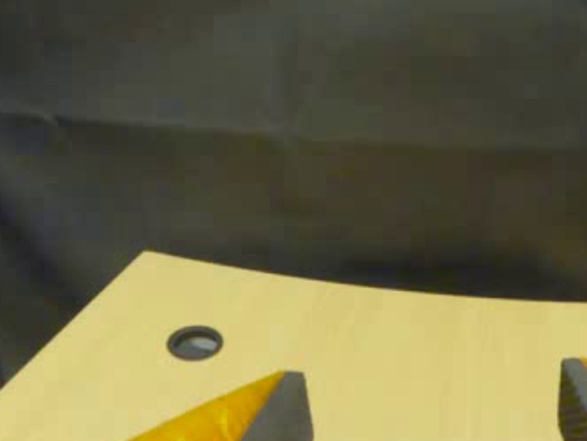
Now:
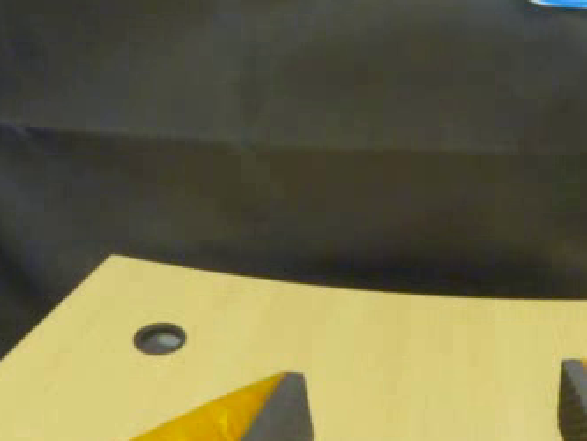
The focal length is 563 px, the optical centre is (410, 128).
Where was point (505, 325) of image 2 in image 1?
[561, 329]
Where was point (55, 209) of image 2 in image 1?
[87, 204]
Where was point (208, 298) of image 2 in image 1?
[247, 299]
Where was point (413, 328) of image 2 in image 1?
[466, 336]
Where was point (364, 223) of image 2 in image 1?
[414, 222]
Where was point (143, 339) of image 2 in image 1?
[177, 342]
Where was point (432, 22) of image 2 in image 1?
[491, 9]
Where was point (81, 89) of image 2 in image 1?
[115, 78]
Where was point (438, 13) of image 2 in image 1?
[497, 0]
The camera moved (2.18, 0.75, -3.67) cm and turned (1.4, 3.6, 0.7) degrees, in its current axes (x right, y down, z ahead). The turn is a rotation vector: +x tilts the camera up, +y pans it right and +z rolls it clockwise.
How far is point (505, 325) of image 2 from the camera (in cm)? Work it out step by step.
Match in image 1: (561, 329)
Lens distortion: too large to triangulate
Estimated depth ~ 55.5 cm
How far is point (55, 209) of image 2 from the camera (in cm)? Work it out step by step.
Match in image 1: (87, 204)
Lens distortion: too large to triangulate
Estimated depth ~ 64.2 cm
